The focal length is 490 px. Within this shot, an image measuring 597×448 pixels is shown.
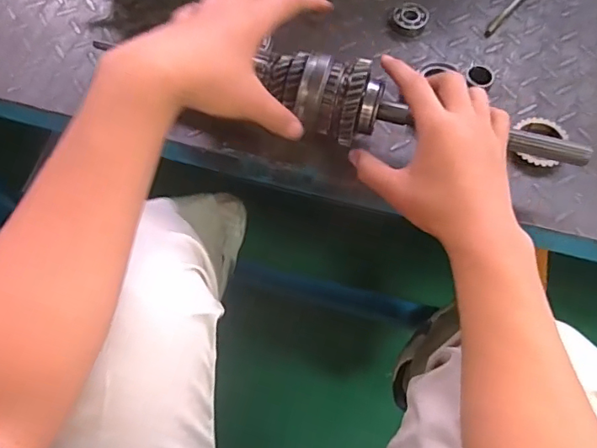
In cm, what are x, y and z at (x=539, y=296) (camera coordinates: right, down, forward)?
(16.9, 5.0, 35.2)

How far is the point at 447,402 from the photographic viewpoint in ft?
1.28

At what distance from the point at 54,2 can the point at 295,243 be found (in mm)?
603

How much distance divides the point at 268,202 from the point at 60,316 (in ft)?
2.38

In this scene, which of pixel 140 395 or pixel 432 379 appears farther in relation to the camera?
pixel 432 379

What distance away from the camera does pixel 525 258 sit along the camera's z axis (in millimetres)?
361

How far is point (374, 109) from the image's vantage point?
17.32 inches

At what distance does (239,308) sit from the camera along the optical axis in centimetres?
103.2

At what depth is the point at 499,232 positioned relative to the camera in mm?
364

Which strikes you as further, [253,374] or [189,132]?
[253,374]

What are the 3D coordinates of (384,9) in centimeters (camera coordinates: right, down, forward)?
(9.9, -24.7, 57.0)

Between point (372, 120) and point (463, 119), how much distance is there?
8.3 centimetres

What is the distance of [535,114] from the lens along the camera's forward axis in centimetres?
50.8

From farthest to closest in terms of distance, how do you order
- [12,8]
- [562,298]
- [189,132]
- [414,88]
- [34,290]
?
1. [562,298]
2. [12,8]
3. [189,132]
4. [414,88]
5. [34,290]

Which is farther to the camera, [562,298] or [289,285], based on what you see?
[562,298]

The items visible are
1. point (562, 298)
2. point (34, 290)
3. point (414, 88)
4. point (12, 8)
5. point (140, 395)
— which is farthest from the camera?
point (562, 298)

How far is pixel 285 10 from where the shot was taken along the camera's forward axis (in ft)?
1.25

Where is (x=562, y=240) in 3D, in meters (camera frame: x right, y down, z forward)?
(0.249, 0.015, 0.474)

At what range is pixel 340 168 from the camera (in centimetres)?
47.3

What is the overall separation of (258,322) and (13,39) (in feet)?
2.22

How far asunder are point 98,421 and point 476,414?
0.25 meters

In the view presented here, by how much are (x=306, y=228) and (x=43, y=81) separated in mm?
584

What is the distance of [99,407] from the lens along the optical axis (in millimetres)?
322
